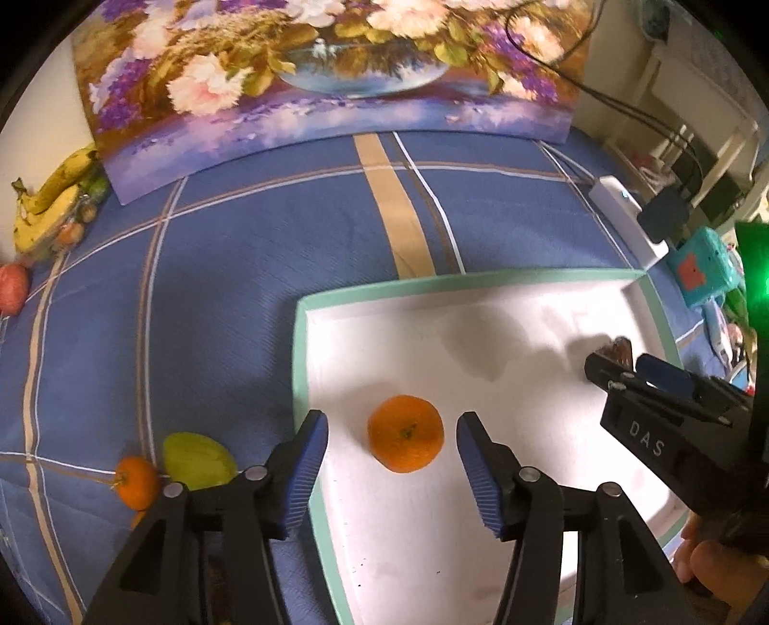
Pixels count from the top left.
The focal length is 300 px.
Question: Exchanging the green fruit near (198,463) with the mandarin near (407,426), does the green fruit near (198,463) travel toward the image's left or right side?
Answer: Right

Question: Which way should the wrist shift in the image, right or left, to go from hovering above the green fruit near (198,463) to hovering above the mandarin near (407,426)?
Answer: Right

